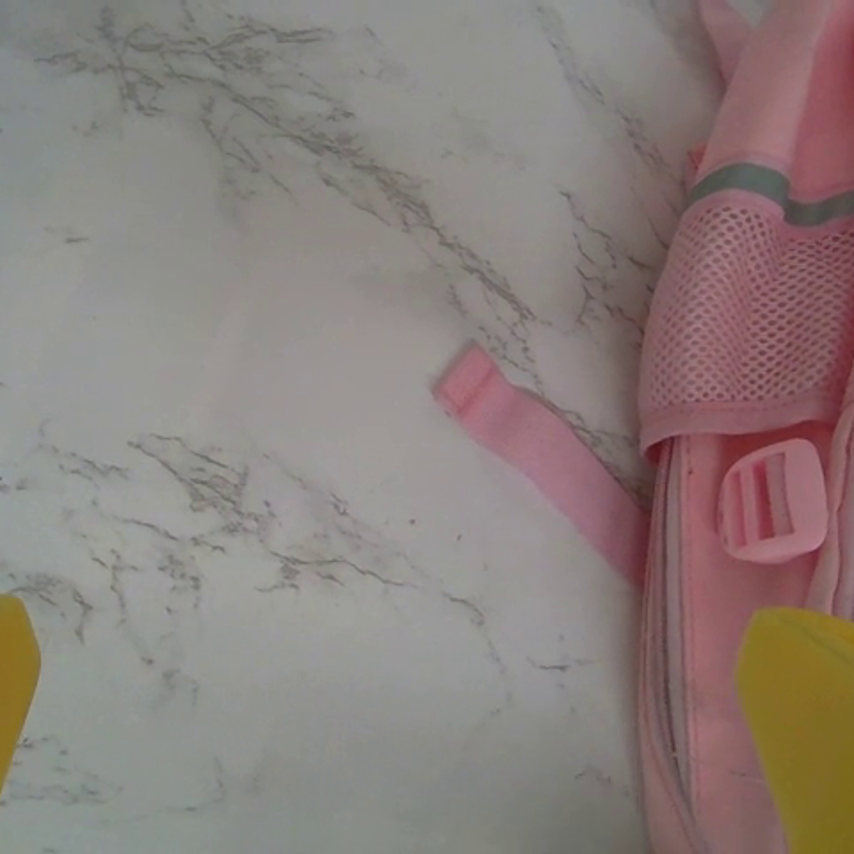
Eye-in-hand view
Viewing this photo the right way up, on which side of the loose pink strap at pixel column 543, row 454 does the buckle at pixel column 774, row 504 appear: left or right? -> right
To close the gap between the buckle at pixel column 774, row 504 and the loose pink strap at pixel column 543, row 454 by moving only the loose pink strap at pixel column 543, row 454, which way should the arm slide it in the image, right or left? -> right
